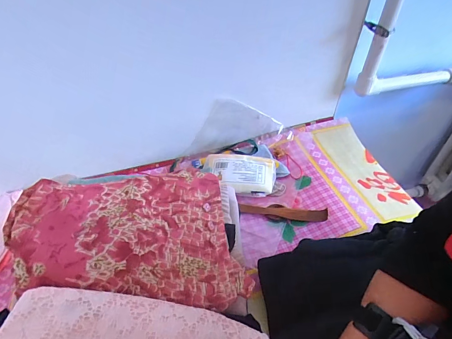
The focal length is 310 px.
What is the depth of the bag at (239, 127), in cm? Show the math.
Endpoints: (181, 154), (283, 126)
Physical span ≈ 25.6 cm
Span in pixels = √((283 - 181)² + (154 - 126)²) = 106 px
Depth = focal length · physical span / span in pixels = 310 · 25.6 / 106 = 74.9 cm
